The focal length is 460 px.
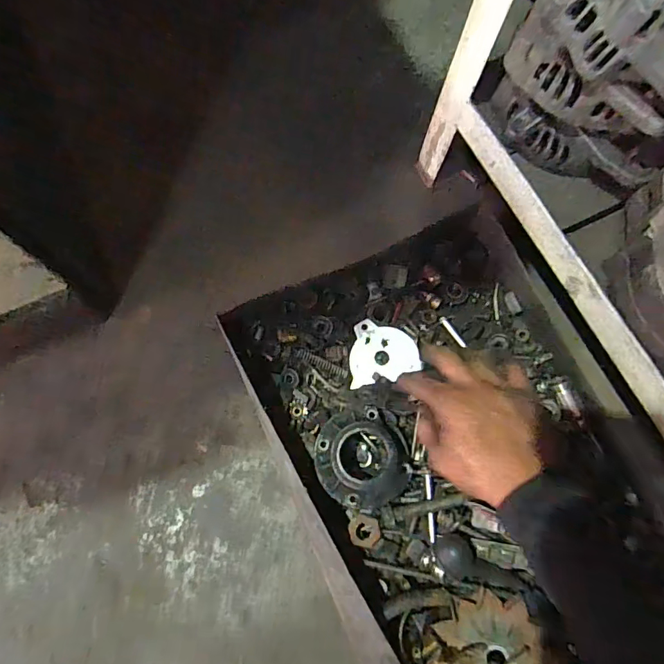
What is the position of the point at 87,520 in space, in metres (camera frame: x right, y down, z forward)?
(-0.239, 0.185, 0.453)

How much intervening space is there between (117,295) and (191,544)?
278 millimetres

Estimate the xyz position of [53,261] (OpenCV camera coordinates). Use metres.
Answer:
(-0.280, -0.071, 0.457)

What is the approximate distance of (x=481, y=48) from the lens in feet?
1.290

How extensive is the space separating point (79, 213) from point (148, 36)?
215mm

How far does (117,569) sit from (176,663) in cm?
9.8

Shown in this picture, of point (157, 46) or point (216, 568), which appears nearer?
point (216, 568)

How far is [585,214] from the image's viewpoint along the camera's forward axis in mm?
422

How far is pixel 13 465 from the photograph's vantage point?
468mm

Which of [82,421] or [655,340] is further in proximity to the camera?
[82,421]

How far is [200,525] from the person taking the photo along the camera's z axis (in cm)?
45.4

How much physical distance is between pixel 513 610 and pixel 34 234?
551mm

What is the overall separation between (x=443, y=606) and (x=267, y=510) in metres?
0.180

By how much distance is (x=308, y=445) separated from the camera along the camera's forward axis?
454 millimetres

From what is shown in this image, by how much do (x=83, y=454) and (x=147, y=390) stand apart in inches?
3.42

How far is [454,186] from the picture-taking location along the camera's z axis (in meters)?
0.573

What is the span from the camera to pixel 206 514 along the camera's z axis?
0.457m

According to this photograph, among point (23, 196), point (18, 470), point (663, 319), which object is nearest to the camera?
point (663, 319)

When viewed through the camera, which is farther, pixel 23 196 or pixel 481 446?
pixel 23 196

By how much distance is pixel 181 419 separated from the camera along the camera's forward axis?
19.02 inches

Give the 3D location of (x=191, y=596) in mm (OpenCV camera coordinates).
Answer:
(-131, 246, 435)

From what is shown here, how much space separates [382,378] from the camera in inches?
18.67

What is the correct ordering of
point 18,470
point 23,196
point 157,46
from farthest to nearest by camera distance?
1. point 157,46
2. point 18,470
3. point 23,196
